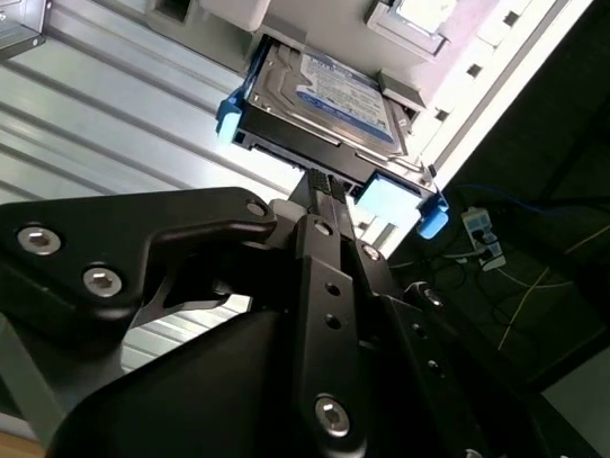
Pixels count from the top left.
Depth of pixel (180, 0) from the viewer? Tell me briefly.
About 29.4 cm.

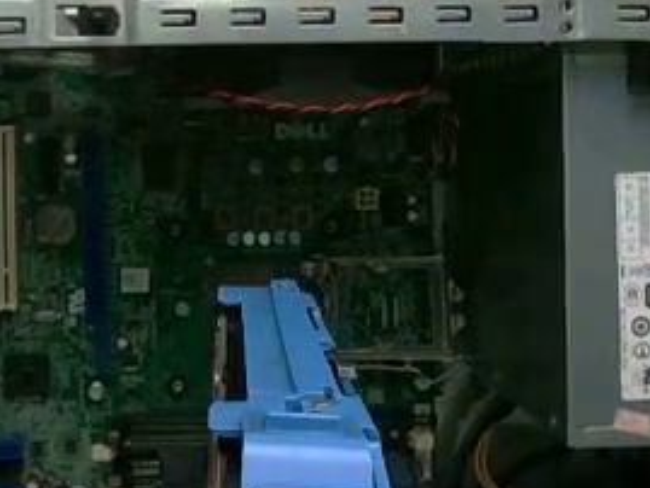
Depth of pixel (414, 262) from the viewer? Tell me briefly.
About 46.7 cm.

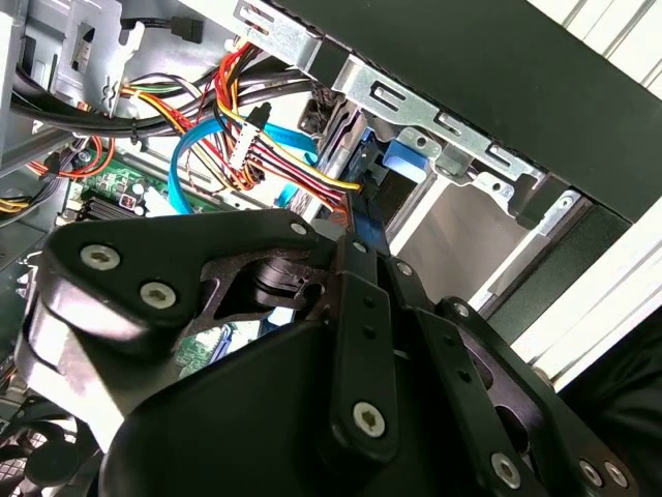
Depth of pixel (488, 308) from the viewer? Tell me briefly.
About 17.5 cm.

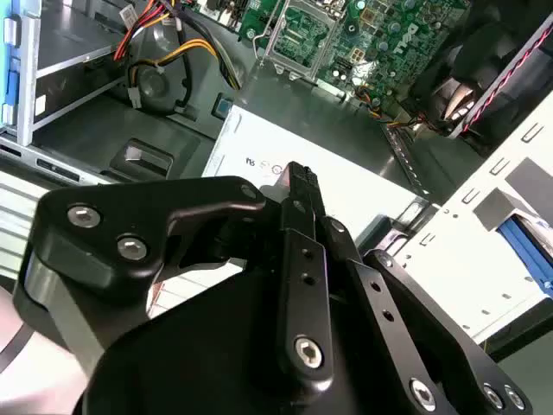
Depth of pixel (85, 351) from the viewer? Tell me briefly.
About 6.7 cm.

